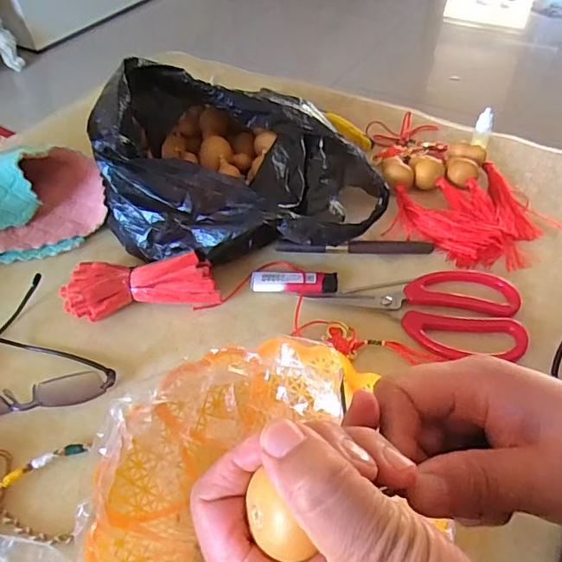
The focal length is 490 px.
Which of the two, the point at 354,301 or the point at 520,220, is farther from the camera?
the point at 520,220

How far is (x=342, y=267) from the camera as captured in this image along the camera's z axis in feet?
1.591

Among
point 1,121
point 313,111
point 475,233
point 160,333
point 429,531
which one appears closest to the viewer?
point 429,531

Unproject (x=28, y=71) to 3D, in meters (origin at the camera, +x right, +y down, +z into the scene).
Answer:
(-1.000, -0.829, 1.953)

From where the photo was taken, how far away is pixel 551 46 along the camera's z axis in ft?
6.667

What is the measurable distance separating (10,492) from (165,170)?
27.6 centimetres

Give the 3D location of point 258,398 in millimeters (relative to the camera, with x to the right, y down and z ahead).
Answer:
(-17, 87, 368)

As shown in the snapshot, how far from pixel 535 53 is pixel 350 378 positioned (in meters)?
2.233

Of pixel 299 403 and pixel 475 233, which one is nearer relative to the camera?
pixel 299 403

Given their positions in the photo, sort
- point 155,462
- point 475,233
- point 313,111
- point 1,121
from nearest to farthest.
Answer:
point 155,462, point 475,233, point 313,111, point 1,121

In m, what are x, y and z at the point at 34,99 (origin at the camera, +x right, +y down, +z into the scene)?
(-1.005, -0.738, 2.011)

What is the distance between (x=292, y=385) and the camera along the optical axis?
366 millimetres

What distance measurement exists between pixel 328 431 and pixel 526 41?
225.5 cm

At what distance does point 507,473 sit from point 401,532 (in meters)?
0.066

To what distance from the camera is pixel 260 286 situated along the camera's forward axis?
463 millimetres

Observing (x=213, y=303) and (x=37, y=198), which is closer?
(x=213, y=303)

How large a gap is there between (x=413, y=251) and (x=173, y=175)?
24.1cm

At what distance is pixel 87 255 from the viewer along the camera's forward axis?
0.508 meters

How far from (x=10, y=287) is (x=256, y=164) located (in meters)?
0.276

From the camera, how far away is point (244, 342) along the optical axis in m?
0.431

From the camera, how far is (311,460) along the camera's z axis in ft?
0.499

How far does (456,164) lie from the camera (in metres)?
0.545

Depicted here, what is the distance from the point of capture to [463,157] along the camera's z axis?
550 millimetres
